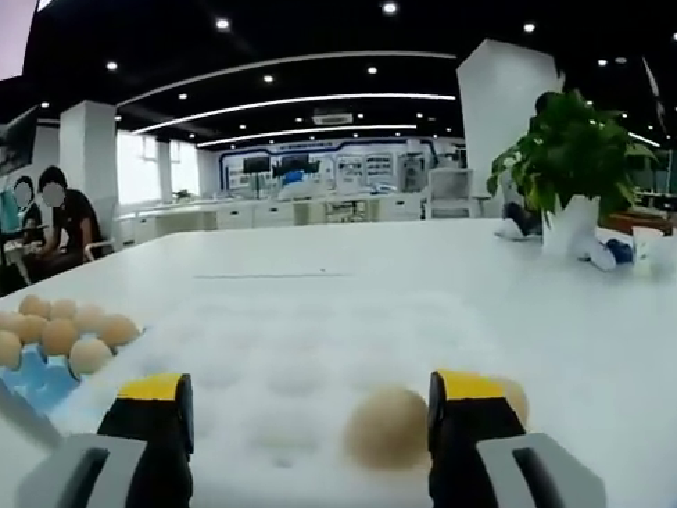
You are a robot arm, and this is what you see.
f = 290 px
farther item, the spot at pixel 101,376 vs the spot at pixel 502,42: The spot at pixel 502,42
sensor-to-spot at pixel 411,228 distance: 0.893 metres
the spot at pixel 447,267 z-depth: 0.491 metres
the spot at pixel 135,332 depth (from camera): 0.204 metres
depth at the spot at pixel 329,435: 0.146 metres
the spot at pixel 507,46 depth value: 2.400 metres
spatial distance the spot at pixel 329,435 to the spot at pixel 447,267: 0.404 metres
